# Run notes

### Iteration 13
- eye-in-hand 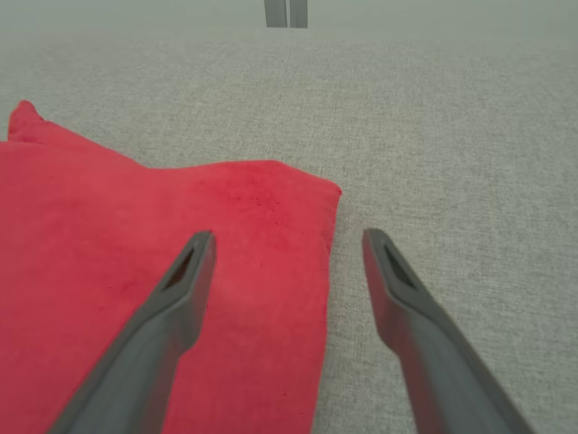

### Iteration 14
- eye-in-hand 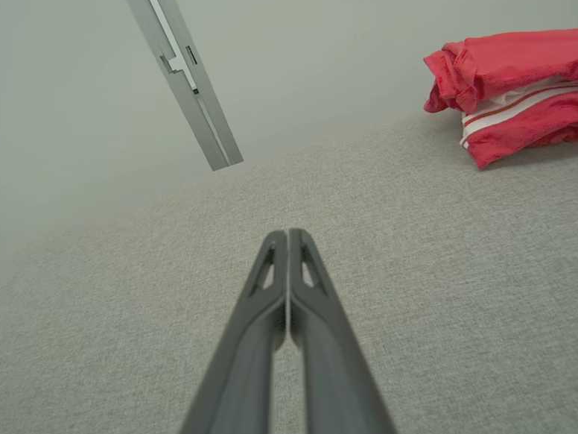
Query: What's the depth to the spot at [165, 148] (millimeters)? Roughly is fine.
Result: 805 mm.
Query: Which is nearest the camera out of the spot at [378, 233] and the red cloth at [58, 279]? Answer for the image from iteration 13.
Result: The spot at [378, 233].
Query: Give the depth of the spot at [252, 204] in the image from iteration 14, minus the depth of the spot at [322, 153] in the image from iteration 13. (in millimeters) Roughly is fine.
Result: 154 mm.
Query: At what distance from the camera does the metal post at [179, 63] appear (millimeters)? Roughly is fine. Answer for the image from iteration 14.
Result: 714 mm.
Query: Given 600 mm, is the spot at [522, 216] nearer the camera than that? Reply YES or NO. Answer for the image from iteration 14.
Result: YES.
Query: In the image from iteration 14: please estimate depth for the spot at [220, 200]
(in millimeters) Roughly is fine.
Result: 408 mm.
